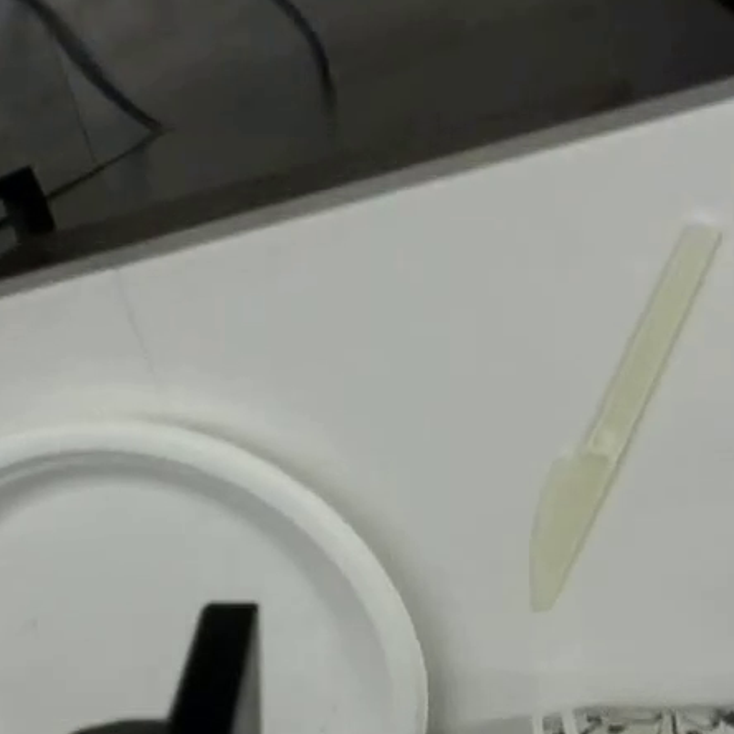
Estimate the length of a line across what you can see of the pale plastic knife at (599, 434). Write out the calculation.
Actual span: about 13.9 cm
Opposite edges: (530, 586), (696, 224)
Span in the image = sqrt((696 - 530)^2 + (586 - 224)^2) = 398 px
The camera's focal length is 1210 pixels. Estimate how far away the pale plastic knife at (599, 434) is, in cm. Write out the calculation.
Distance = focal length * actual span / span in the image = 1210 * 13.9 / 398 = 42.3 cm
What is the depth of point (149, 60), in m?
1.22
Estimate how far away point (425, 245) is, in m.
0.40
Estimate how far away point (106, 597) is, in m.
0.48
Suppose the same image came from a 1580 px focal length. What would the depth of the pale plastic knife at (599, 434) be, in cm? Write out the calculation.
Distance = focal length * actual span / span in the image = 1580 * 13.9 / 398 = 55.2 cm
